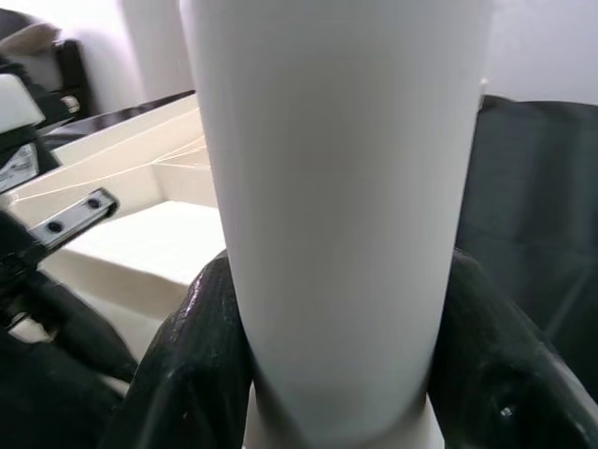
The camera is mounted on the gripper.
Depth-wise, pixel (37, 325) exceeds pixel (413, 364) by 9.9 cm.
The distance from the camera to pixel (416, 173) is 5.1 cm.
The depth at pixel (288, 311) is 5.6 cm.
From the viewpoint of this photo, pixel (333, 409) is 6.2 cm away.
From pixel (333, 409) to pixel (413, 364) it is 1.5 cm.
Measured from the camera, pixel (452, 409) is 6.2 cm away.
The segment joining pixel (416, 173) and pixel (376, 91) has a length of 1.2 cm.
